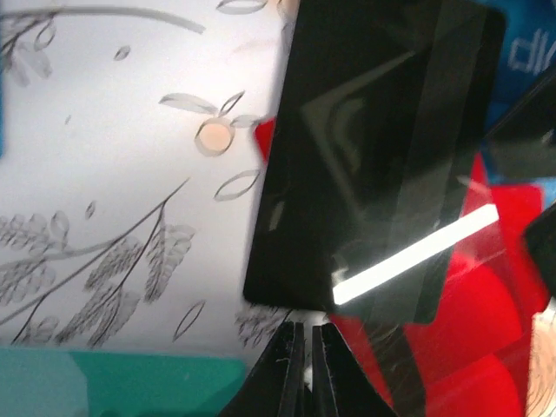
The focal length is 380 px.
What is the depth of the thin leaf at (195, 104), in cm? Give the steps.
True size: about 1.2 cm
Endpoints: (164, 97), (217, 109)
Size in pixels = sqrt((217 - 164)^2 + (109 - 97)^2) = 54 px
Depth = focal length * true size / size in pixels = 380 * 1.2 / 54 = 8.4 cm
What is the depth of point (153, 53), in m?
0.08
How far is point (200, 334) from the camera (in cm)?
9.1
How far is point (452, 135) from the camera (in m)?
0.10
